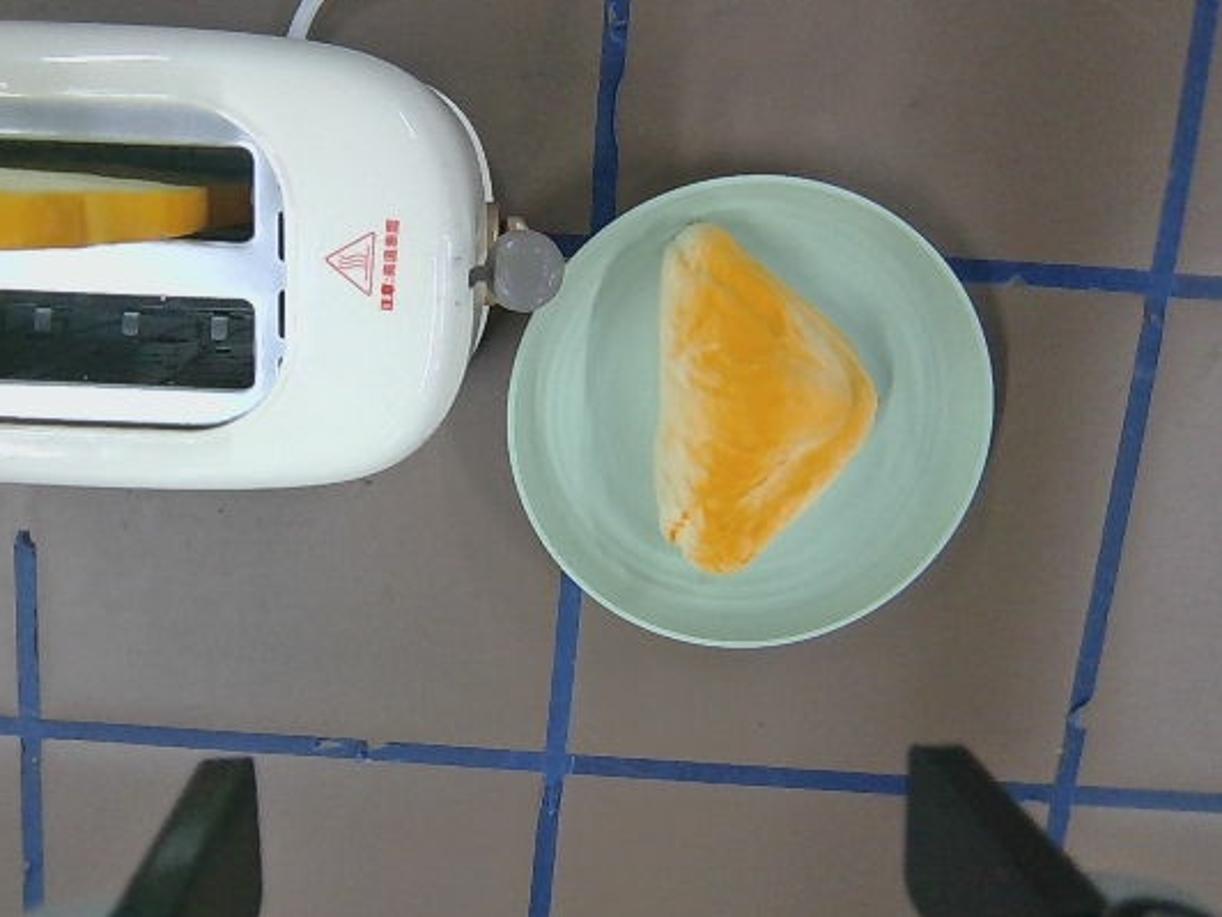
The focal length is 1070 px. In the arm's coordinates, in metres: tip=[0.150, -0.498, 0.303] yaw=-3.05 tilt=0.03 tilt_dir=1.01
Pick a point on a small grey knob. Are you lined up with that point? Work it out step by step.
Small grey knob: pixel (527, 265)
Where the gripper would land: (537, 436)
Gap right in the picture ~ -0.003 m
Gap up in the picture ~ 0.074 m
Picture right, in the arm's axes = (cos(yaw), sin(yaw)) = (cos(-3.05), sin(-3.05)) = (-0.996, -0.091)
Picture up, in the arm's axes = (-sin(yaw), cos(yaw)) = (0.091, -0.996)
Move = gap right * picture right + gap up * picture up = -0.003 * (-0.996, -0.091) + 0.074 * (0.091, -0.996) = (0.010, -0.073) m
New position = tip + move = (0.150, -0.498) + (0.010, -0.073) = (0.160, -0.571) m
Distance to move = sqrt(0.010**2 + (-0.073)**2) = 0.074 m
Lined up (within 0.02 m)? 0.074 >= 0.02, so no
